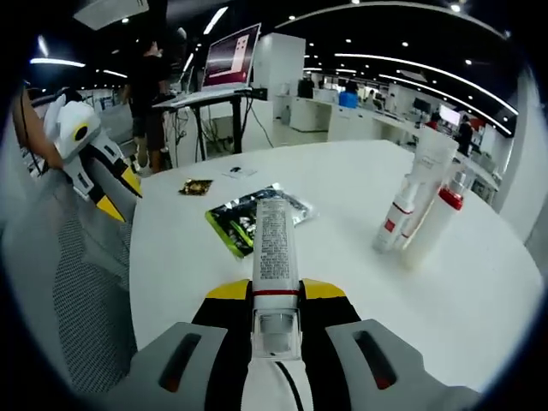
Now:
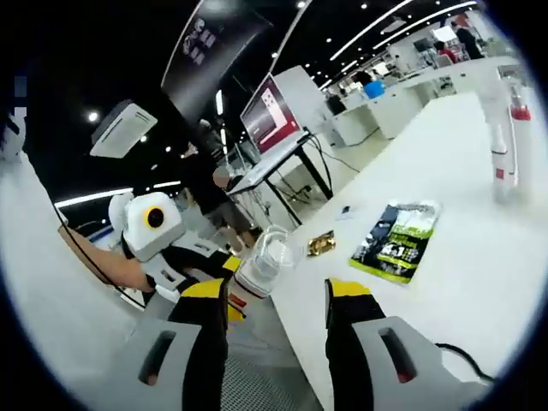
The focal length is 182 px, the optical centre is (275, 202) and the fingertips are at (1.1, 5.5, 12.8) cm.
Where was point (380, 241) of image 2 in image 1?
[242, 210]
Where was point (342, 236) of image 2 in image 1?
[216, 189]
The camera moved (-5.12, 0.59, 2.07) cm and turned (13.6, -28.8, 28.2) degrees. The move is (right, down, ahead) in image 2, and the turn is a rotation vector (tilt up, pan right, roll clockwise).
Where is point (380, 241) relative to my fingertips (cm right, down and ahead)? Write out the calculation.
Match in image 1: (242, 210)
Lens distortion: too large to triangulate
Depth by eye ~ 24.7 cm
Right of the camera ~ 16.6 cm
Down from the camera ~ 6.1 cm
From the fingertips = (right, down, depth) - fingertips = (16.6, 6.1, 24.7) - (1.1, 5.5, 12.8) = (15.5, 0.6, 11.9) cm
Would closing now pinch that exact spot? no
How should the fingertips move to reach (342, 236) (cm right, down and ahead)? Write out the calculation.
Match in image 1: (216, 189)
Lens distortion: too large to triangulate
Depth by eye ~ 33.1 cm
Right of the camera ~ 12.9 cm
Down from the camera ~ 6.7 cm
From the fingertips = (right, down, depth) - fingertips = (12.9, 6.7, 33.1) - (1.1, 5.5, 12.8) = (11.8, 1.2, 20.3) cm
Would closing now pinch that exact spot? no
